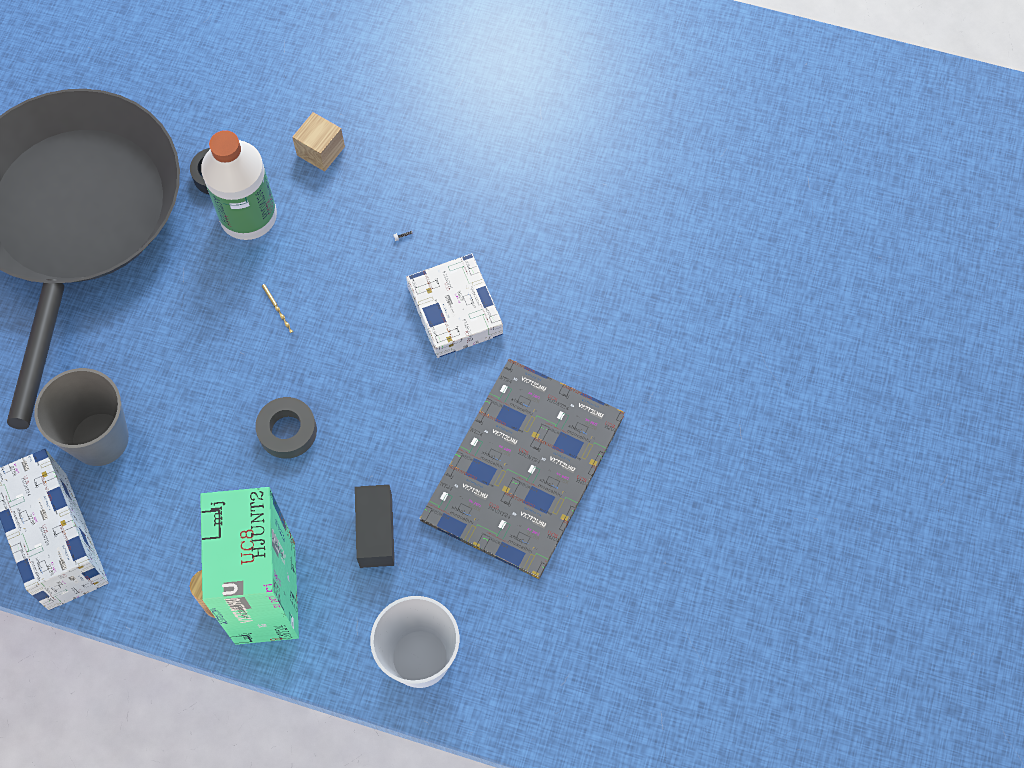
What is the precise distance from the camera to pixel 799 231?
5.490 feet

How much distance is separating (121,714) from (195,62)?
3.196 ft

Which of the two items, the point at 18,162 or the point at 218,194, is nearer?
the point at 218,194

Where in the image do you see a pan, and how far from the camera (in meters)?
(77, 202), 1.691 meters

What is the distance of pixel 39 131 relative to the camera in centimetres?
171.5

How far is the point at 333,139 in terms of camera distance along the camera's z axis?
5.520ft

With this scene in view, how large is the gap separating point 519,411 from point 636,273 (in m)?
0.207

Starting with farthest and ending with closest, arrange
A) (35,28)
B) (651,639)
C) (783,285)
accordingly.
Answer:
(35,28) > (783,285) > (651,639)

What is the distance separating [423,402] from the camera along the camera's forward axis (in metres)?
1.599

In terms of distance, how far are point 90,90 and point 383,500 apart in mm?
580

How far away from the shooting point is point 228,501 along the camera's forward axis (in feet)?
4.533

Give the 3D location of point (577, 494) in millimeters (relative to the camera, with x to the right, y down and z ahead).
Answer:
(66, 111, 1546)

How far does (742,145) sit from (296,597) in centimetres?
69.6

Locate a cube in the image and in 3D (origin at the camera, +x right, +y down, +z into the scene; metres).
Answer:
[318, 141], at (-0.210, -0.264, 1.678)

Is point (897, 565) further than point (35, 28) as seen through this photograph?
No

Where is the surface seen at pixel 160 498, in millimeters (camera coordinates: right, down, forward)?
(-355, 116, 1560)

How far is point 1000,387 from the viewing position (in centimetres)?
160.0

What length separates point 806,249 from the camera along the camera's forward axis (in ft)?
5.461

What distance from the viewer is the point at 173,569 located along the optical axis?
153.1 cm
